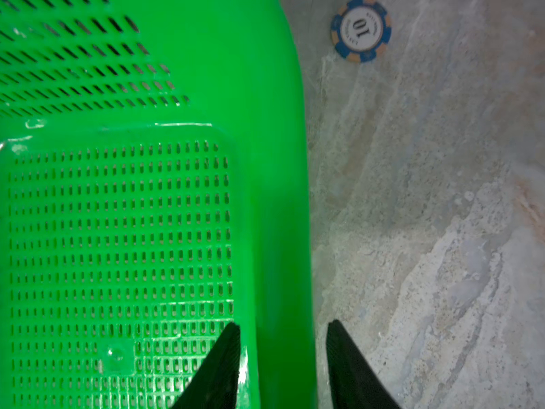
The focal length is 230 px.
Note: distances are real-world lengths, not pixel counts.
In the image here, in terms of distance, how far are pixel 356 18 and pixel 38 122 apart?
0.229 m

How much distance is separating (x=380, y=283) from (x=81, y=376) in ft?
0.718

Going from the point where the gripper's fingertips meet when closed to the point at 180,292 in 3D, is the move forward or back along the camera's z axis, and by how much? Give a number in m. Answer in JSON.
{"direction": "forward", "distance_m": 0.065}

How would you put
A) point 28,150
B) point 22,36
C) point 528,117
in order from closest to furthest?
point 22,36, point 528,117, point 28,150

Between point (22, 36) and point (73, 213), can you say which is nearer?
point (22, 36)

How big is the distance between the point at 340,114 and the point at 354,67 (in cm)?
3.1

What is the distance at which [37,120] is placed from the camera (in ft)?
0.524

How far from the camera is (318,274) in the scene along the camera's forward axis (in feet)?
0.523

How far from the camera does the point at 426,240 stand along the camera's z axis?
0.153m

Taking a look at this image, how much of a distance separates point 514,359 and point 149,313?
24.7 centimetres

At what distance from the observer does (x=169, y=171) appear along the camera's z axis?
161 millimetres

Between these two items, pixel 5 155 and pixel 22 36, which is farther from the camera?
pixel 5 155

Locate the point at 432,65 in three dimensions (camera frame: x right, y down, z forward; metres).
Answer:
(0.110, -0.088, 0.153)

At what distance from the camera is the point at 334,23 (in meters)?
0.158

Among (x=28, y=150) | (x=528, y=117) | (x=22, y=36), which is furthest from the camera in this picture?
(x=28, y=150)

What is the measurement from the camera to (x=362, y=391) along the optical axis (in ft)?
0.203

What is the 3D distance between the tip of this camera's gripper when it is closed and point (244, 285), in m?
0.062

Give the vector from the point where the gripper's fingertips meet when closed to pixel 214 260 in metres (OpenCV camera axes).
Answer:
(-0.042, -0.014, 0.062)

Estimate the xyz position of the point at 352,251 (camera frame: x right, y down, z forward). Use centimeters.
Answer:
(5.6, 3.0, 15.8)

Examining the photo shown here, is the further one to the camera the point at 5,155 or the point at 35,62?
the point at 5,155

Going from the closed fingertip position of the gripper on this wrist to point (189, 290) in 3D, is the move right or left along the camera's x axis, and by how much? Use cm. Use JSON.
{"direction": "left", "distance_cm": 6.0}

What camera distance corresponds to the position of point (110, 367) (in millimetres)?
165

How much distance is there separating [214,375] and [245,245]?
8.9 centimetres

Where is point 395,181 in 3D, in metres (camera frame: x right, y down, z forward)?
(0.084, -0.015, 0.155)

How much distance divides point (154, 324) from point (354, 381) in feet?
0.478

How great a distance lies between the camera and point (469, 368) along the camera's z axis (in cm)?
15.1

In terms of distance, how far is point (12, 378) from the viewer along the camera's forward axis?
6.74 inches
